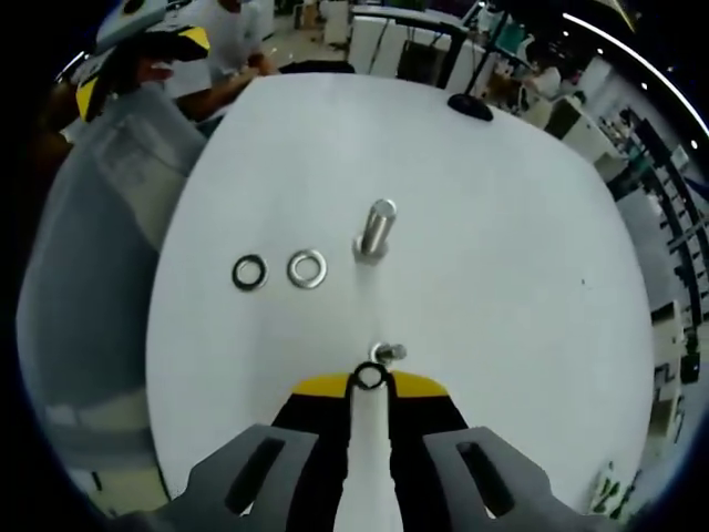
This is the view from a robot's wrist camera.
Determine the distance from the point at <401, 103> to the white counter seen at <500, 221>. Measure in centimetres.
27.4
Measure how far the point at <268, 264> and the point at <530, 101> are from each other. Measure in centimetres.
222.9
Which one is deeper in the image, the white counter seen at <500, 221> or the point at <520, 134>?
point at <520, 134>
